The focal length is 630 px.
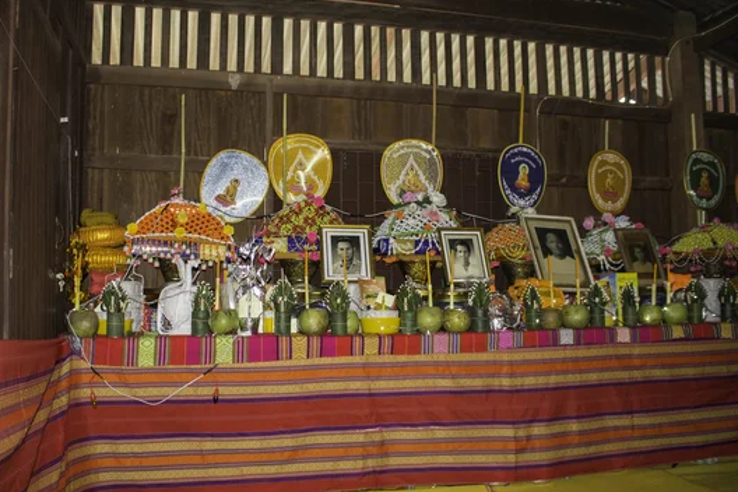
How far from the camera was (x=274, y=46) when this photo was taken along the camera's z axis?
15.8ft

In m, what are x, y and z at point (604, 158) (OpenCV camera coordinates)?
(1.98, -0.74, 5.37)

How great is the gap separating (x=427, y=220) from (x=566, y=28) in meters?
2.43

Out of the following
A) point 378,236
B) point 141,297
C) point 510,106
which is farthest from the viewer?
point 510,106

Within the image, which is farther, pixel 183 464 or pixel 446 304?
pixel 446 304

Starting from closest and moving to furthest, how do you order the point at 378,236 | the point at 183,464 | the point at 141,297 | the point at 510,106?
the point at 183,464 → the point at 141,297 → the point at 378,236 → the point at 510,106

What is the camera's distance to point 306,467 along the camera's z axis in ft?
9.28

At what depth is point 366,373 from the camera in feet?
9.61

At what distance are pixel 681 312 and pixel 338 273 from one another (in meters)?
1.99

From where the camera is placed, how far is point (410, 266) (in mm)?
4149

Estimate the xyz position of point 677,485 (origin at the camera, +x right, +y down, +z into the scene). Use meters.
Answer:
(1.53, 1.19, 3.15)

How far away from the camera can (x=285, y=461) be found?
2.80 meters

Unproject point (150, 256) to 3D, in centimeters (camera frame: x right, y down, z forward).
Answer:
(-112, 5, 317)

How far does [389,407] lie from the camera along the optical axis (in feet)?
9.67

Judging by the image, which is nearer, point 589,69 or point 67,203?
point 67,203

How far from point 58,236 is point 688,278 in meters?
3.85

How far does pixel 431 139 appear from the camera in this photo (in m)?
5.02

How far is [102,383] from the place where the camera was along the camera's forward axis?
2672 millimetres

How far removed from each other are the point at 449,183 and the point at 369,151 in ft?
2.26

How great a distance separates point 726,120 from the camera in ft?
19.2

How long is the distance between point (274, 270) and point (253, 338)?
5.93ft

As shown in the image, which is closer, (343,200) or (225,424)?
(225,424)

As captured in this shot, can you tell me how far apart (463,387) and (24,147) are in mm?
2244
